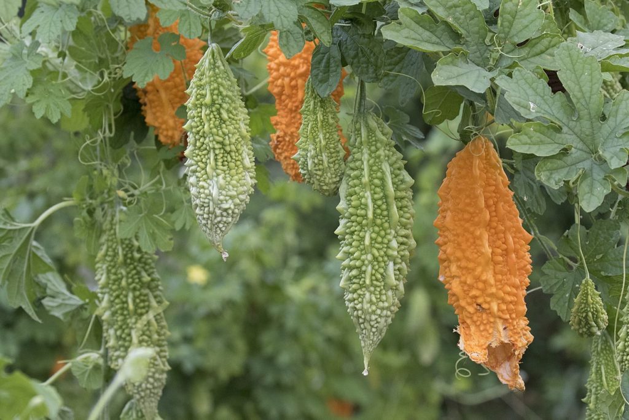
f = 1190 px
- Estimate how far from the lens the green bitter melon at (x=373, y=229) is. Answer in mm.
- approx. 845 mm
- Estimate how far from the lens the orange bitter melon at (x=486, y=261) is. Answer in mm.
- approx. 846 mm
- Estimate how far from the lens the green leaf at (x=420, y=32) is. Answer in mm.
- approx. 824 mm
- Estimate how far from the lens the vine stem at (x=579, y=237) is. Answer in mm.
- approx. 932 mm
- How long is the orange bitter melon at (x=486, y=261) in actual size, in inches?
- approx. 6.8 in
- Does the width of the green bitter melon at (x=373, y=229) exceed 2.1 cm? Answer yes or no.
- yes
